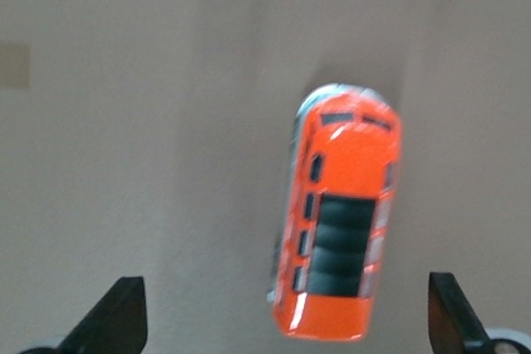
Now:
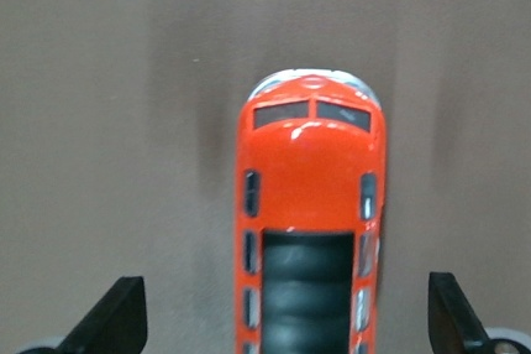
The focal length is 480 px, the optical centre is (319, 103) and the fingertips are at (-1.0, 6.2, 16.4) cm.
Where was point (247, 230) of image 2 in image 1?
[309, 192]
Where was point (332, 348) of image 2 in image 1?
[353, 273]
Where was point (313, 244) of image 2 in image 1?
[350, 204]
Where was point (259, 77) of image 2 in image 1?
[310, 87]
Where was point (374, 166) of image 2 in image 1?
[393, 158]
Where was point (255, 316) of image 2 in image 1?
[306, 248]
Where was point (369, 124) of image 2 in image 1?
[392, 129]
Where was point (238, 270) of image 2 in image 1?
[298, 217]
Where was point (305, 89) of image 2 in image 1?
[351, 103]
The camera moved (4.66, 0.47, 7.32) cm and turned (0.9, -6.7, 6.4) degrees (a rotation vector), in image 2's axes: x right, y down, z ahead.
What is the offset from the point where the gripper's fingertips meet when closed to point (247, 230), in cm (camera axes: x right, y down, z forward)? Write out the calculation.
Match in image 1: (309, 192)
Lens distortion: small
Corrected for the turn = (309, 192) rotated by (-0.9, 6.7, -6.4) degrees = (376, 198)
Parallax in x = 376 - 247 = 129 px
Pixels from centre = 376 - 319 = 57 px
Depth = (focal length * move right - pixels from centre * move ahead) / parallax = (480 * 4.66 - 57 * 7.32) / 129 = (2236.8 - 417.24) / 129 = 1819.56 / 129 = 14.1 cm
Right of the camera = (x - centre x) * depth / focal length = (247 - 319) * 14.1 / 480 = -2.1 cm
Down from the camera = (y - centre y) * depth / focal length = (230 - 103) * 14.1 / 480 = 3.7 cm
From the fingertips = (right, down, depth) - fingertips = (-2.1, 3.7, 14.1) - (-1.0, 6.2, 16.4) = (-1.1, -2.5, -2.3) cm
Between the fingers? no
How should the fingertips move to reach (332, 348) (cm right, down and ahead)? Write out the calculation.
Match in image 1: (353, 273)
Lens distortion: small
Corrected for the turn = (353, 273) rotated by (-0.9, 6.7, -6.4) degrees = (430, 276)
Parallax in x = 430 - 332 = 98 px
Pixels from centre = 430 - 319 = 111 px
Depth = (focal length * move right - pixels from centre * move ahead) / parallax = (480 * 4.66 - 111 * 7.32) / 98 = (2236.8 - 812.52) / 98 = 1424.28 / 98 = 14.5 cm
Right of the camera = (x - centre x) * depth / focal length = (332 - 319) * 14.5 / 480 = 0.4 cm
Down from the camera = (y - centre y) * depth / focal length = (348 - 103) * 14.5 / 480 = 7.4 cm
From the fingertips = (right, down, depth) - fingertips = (0.4, 7.4, 14.5) - (-1.0, 6.2, 16.4) = (1.4, 1.2, -1.9) cm
Between the fingers? maybe
